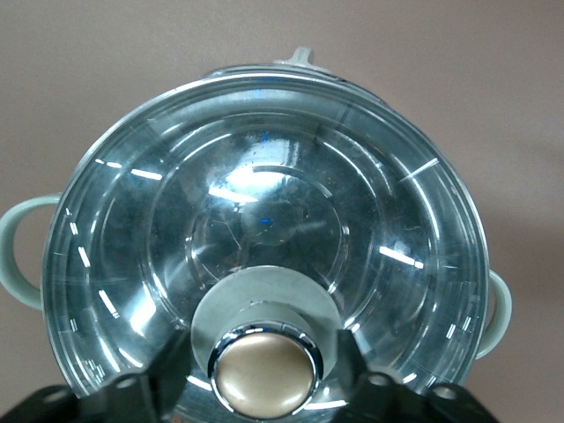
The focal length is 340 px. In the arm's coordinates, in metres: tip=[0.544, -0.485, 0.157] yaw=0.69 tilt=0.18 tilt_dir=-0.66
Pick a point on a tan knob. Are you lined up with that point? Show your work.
Tan knob: pixel (263, 374)
Spot straight below the gripper: (263, 344)
Offset right in the picture ≈ 0.001 m
Offset up in the picture ≈ 0.007 m, after correcting for the viewing angle (in raw pixels, the point is below the landing spot)
Picture right, in the arm's axes = (cos(yaw), sin(yaw)) = (cos(0.69), sin(0.69)) = (0.771, 0.637)
Picture up, in the arm's axes = (-sin(yaw), cos(yaw)) = (-0.637, 0.771)
Move = offset right × picture right + offset up × picture up = 0.001 × (0.771, 0.637) + 0.007 × (-0.637, 0.771) = (-0.004, 0.006) m
Target = tip + move = (0.544, -0.485) + (-0.004, 0.006) = (0.540, -0.479) m
Distance to move = √((-0.004)² + 0.006²) = 0.007 m
Lined up (within 0.02 m)? 0.007 < 0.02, so yes
